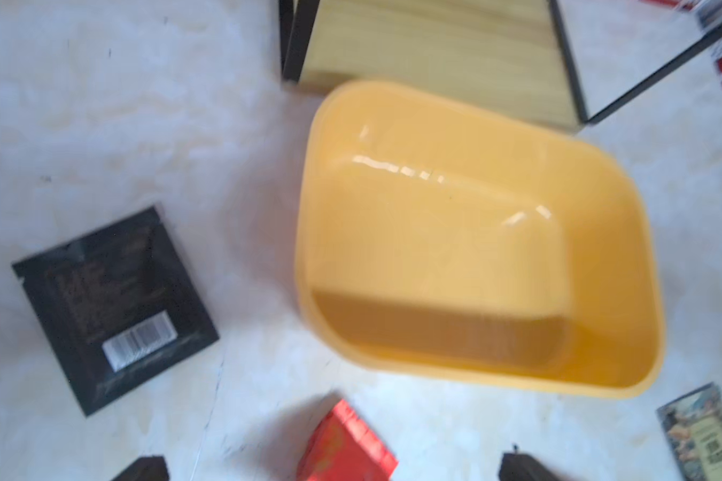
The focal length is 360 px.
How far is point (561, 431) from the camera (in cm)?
27.1
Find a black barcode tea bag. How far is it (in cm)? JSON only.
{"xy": [110, 291], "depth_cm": 20.7}
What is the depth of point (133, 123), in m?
0.240
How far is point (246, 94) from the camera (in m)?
0.268
